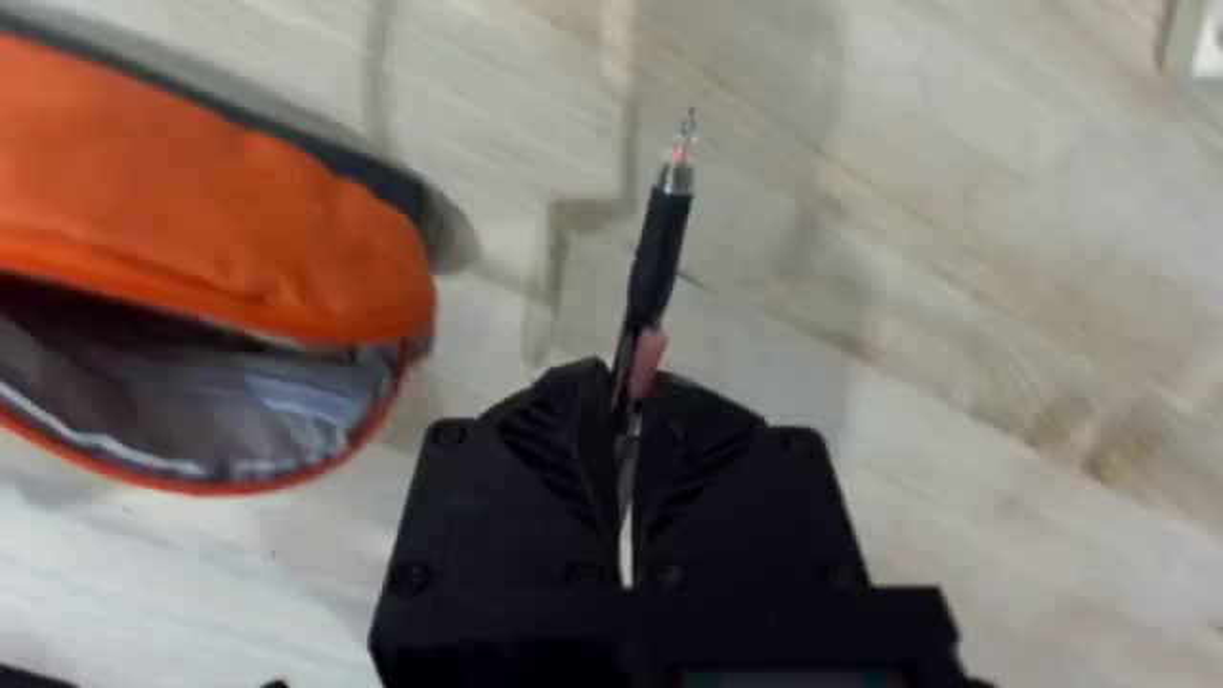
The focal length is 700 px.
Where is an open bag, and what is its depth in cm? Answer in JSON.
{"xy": [211, 211], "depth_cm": 18.6}
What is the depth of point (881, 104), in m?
0.240
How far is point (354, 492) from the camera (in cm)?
32.7
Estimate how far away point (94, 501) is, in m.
0.330
